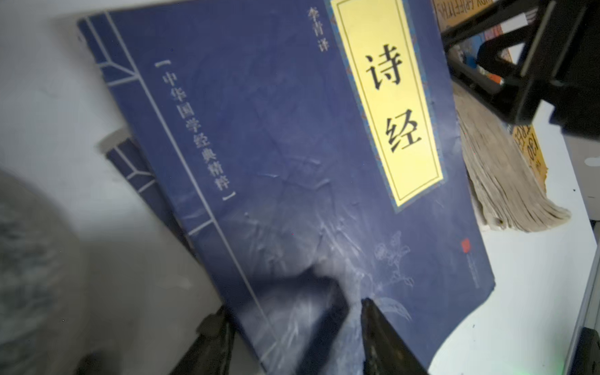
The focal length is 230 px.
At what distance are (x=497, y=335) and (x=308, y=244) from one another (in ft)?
0.71

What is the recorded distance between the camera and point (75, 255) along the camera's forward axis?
77mm

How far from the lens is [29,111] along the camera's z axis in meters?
0.07

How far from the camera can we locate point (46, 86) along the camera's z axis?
75mm

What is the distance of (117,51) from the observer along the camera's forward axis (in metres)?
0.07

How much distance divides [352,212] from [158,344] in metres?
0.10

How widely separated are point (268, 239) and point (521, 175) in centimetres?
20.8

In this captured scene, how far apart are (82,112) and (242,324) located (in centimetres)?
9.4

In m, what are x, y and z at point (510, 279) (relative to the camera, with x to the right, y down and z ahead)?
(0.201, 0.082, 0.224)

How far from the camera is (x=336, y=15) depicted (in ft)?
0.34

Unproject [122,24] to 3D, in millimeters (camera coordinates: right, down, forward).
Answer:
(-61, -52, 75)

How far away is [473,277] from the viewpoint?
0.16 m

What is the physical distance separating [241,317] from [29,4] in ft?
0.42

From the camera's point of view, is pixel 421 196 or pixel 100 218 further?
pixel 421 196

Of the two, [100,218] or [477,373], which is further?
[477,373]

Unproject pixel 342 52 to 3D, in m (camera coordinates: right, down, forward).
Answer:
(0.020, -0.060, 0.108)

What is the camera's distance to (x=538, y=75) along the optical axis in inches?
4.60

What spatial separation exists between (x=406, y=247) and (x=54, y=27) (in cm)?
17.8

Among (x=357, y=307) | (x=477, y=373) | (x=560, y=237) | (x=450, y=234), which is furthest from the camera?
(x=560, y=237)

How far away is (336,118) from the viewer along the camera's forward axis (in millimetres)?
110

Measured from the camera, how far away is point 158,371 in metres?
0.09

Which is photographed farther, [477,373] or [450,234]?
[477,373]

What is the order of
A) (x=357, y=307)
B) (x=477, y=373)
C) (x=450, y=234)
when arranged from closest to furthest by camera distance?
(x=357, y=307) → (x=450, y=234) → (x=477, y=373)
